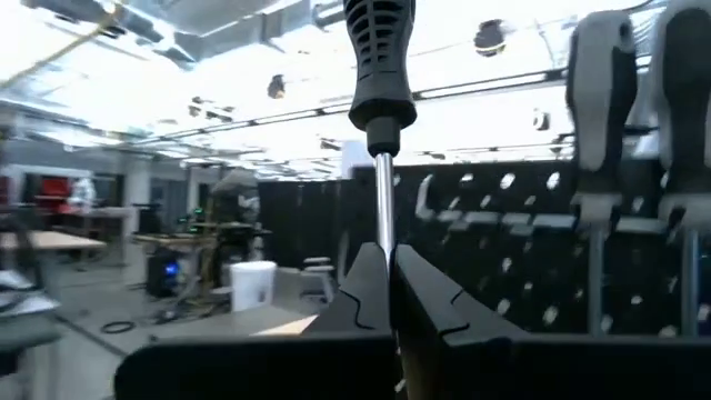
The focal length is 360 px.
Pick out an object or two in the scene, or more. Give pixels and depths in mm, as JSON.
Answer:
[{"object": "board", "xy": [522, 245], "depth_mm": 208}, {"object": "black-handled screwdriver", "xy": [379, 56], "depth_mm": 115}]

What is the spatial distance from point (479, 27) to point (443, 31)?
278 millimetres

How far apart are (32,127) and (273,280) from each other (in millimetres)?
4085

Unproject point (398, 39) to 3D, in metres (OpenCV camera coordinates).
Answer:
(0.012, -0.054, 0.119)

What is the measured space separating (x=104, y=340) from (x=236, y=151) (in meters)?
2.60

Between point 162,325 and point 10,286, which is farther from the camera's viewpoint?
point 162,325

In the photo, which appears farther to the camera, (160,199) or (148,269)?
(160,199)

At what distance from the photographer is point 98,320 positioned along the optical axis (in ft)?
11.31

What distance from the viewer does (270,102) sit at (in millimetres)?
4427

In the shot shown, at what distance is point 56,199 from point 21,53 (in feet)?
7.87

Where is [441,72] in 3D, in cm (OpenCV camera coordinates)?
(73.5, -117.3, 327.1)

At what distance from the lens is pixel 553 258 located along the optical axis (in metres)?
0.20

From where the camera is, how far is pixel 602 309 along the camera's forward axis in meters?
0.19

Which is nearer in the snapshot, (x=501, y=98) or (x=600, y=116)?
(x=600, y=116)

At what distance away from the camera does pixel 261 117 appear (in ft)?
14.70

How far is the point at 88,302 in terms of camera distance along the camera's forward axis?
3.96 m

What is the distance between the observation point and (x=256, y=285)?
133.25 inches

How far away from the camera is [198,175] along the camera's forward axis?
4.88 m
